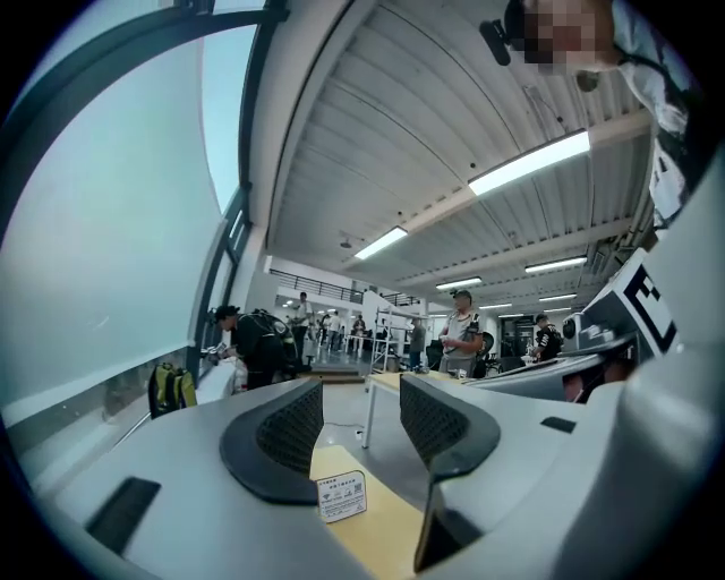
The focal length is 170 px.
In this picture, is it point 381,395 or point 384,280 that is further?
point 384,280

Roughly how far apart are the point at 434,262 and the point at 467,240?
101.0cm

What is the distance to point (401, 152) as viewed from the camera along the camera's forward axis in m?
1.37

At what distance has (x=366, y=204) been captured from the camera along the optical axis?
2181 millimetres

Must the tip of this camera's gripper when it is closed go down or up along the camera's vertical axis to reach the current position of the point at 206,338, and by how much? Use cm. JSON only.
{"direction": "down", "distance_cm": 45.7}

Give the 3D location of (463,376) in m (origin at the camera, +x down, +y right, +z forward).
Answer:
(0.831, 1.054, 1.490)

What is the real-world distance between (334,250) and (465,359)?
3.11m

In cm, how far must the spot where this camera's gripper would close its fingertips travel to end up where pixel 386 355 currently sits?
430.1

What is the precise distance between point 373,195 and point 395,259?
1.89 m

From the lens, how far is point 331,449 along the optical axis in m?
0.47

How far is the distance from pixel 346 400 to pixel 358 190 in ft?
9.97

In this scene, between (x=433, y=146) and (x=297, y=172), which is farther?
(x=297, y=172)

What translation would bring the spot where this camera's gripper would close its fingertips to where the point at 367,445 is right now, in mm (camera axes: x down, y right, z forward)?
(1406, 67, 1231)

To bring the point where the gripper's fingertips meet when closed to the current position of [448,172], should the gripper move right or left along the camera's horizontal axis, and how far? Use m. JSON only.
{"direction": "right", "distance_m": 0.933}

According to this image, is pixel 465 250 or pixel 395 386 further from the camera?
pixel 465 250

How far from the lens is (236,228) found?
6.294ft

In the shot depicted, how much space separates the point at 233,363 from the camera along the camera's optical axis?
1934mm

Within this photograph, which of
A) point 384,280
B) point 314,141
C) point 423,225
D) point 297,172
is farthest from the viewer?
point 384,280

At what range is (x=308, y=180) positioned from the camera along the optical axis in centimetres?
184.0

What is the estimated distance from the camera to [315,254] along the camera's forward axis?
12.717ft

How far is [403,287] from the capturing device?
4743mm

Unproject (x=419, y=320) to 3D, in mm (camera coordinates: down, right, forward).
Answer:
(639, 1516, 4193)

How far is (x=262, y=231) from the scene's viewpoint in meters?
2.42

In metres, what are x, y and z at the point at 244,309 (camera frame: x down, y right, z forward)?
(0.206, -1.597, 2.106)

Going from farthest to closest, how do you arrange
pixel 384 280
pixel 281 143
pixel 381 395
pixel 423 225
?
1. pixel 384 280
2. pixel 381 395
3. pixel 423 225
4. pixel 281 143

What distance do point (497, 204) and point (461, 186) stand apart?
2.031 feet

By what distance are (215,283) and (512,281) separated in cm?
597.8
